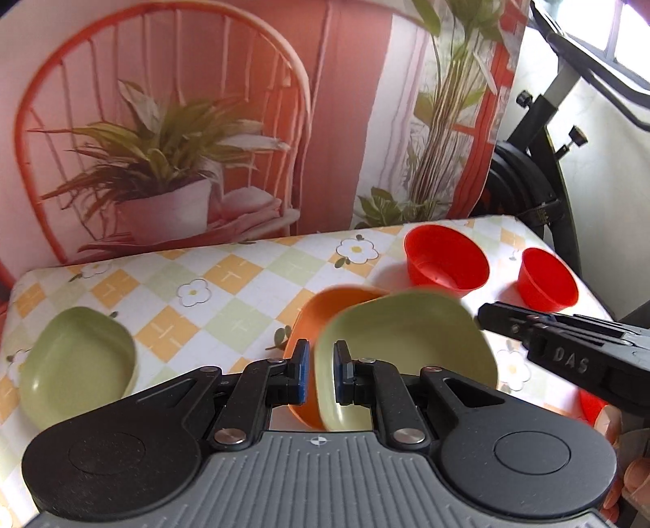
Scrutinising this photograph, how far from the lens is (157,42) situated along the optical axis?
222mm

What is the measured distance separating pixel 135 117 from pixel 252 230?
0.907 ft

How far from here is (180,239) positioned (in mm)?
433

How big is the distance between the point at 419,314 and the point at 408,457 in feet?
0.507

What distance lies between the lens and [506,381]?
0.297 m

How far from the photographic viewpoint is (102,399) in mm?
234

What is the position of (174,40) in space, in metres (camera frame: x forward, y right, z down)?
(0.232, -0.158, -0.257)

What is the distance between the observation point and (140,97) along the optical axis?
0.861 feet

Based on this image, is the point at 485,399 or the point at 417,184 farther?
the point at 417,184

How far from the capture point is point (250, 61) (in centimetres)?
29.8

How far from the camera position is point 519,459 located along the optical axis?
0.044m

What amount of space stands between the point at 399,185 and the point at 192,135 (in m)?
0.426

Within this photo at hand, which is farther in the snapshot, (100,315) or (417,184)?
(417,184)

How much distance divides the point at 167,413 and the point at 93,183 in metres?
0.388

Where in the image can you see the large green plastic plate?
(406, 349)

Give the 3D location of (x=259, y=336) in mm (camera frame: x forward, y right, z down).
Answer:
(316, -63, 67)

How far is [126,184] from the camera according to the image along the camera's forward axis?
334mm

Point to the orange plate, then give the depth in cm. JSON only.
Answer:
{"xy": [321, 309], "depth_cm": 31.7}

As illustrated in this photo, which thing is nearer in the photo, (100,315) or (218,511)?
(218,511)
